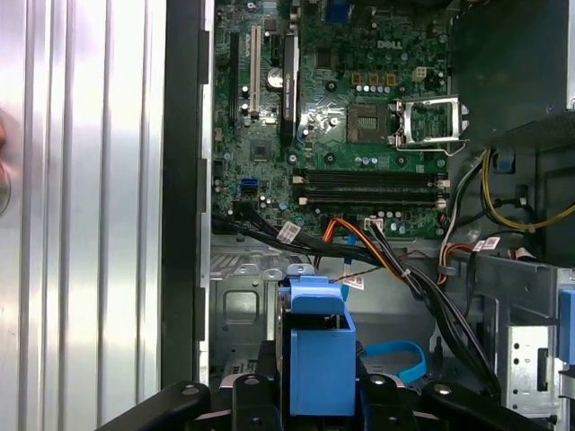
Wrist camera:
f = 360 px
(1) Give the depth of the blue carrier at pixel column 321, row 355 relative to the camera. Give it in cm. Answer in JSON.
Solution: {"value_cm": 11.4}
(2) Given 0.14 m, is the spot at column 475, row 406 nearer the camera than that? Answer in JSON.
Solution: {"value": true}
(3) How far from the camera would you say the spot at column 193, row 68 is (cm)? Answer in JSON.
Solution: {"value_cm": 20.6}
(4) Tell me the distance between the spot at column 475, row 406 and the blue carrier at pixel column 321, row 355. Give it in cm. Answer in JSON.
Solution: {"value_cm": 4.6}
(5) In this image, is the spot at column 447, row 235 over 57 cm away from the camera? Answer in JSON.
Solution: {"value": false}
